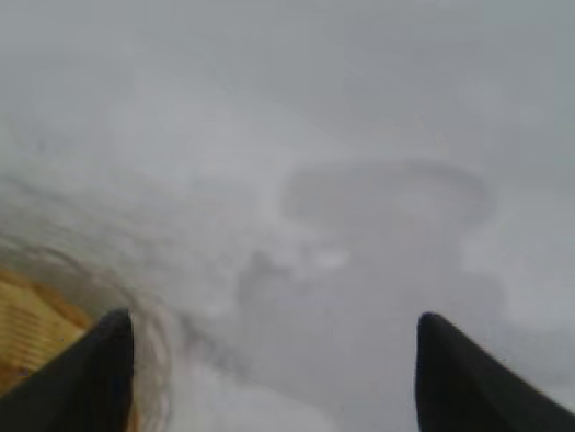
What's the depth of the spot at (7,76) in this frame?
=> roughly 29.2 cm
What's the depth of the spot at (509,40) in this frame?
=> roughly 25.3 cm
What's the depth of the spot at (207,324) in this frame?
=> roughly 26.4 cm
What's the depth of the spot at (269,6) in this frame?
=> roughly 27.3 cm
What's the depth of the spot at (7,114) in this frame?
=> roughly 29.0 cm
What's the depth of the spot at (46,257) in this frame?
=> roughly 27.8 cm
